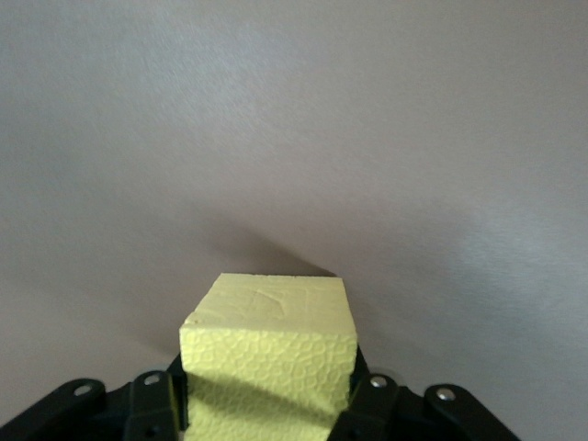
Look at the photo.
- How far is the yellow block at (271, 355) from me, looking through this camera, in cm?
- ~11.6 cm
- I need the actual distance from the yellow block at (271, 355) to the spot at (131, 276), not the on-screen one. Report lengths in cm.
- ~10.2 cm
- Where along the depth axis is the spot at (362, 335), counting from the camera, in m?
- ~0.186 m
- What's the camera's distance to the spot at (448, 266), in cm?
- ~17.9 cm
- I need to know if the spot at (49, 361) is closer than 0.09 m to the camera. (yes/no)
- No
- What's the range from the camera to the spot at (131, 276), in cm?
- ~18.2 cm
